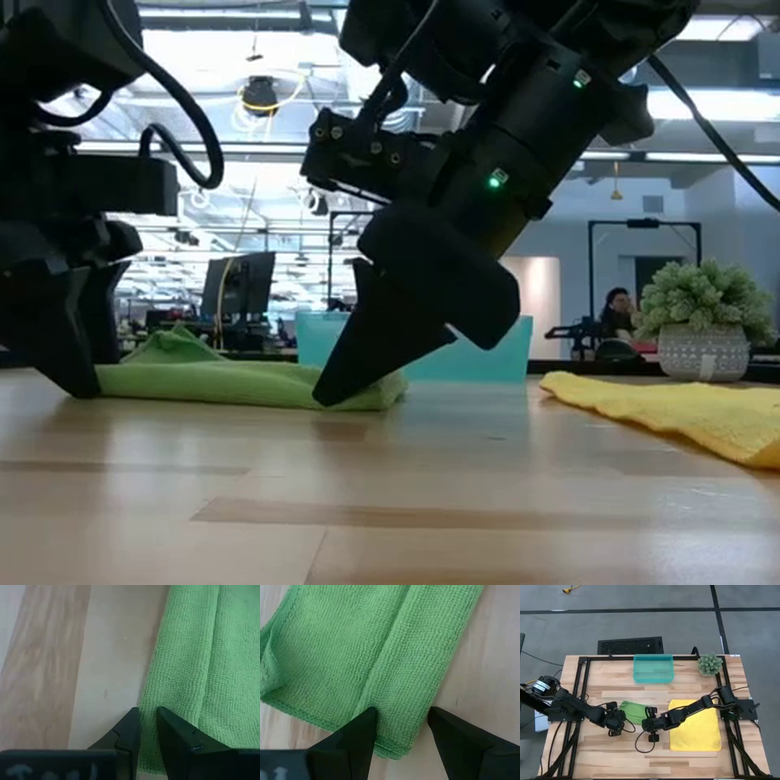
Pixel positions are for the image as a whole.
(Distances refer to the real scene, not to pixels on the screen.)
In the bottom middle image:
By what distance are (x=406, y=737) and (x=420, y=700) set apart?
2.3 cm

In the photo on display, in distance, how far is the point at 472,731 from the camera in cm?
7.2

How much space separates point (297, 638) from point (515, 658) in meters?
0.128

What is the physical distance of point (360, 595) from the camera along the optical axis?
0.107 meters

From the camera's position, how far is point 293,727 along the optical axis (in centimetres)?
11.5

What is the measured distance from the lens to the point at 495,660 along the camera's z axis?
9.2cm

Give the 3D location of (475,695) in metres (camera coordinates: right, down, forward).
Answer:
(0.046, 0.007, 0.095)

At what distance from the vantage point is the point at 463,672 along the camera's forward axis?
0.096m

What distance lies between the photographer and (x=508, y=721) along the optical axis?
0.301ft

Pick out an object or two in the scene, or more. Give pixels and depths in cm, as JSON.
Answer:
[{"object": "thick strip", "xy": [417, 666], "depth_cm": 9.9}]

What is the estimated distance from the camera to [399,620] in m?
0.101

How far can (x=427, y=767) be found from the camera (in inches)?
4.02

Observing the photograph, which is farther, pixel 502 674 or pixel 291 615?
pixel 291 615

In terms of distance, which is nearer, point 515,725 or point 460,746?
point 460,746

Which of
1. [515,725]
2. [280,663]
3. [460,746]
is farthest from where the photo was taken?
[280,663]

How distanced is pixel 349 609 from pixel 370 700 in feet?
0.190

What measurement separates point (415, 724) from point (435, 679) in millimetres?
27

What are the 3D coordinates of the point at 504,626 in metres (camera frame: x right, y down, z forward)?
(0.060, -0.029, 0.093)
